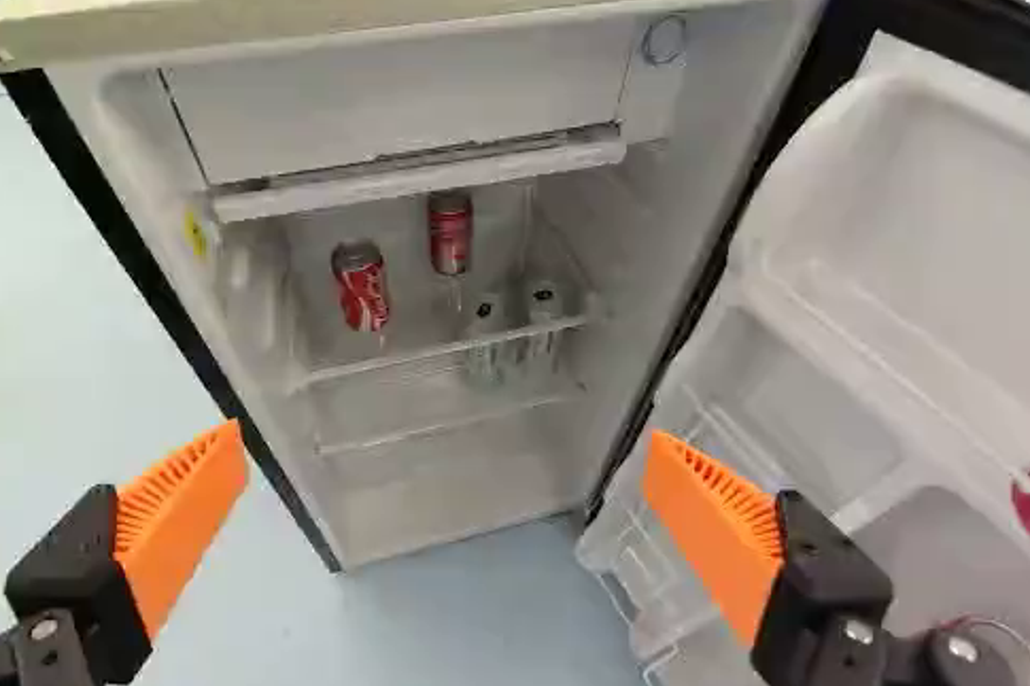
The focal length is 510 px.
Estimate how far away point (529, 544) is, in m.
0.84
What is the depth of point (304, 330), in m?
0.70
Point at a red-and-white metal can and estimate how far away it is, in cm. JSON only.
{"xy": [357, 262], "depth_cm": 55.5}
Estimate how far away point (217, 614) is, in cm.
77.0
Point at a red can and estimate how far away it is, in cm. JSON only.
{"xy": [447, 209], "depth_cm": 61.4}
